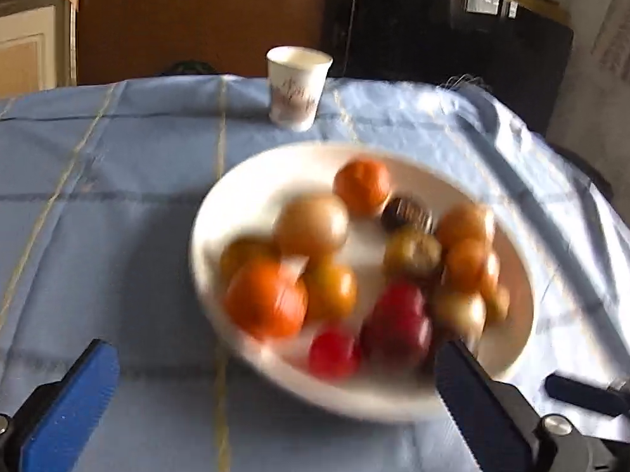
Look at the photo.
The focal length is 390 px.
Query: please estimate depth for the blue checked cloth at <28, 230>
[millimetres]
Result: approx. 284 mm
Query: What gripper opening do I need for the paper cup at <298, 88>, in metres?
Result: approx. 0.063 m
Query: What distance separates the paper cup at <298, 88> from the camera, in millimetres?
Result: approx. 409 mm
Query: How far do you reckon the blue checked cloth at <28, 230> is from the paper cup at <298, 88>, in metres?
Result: approx. 0.309 m
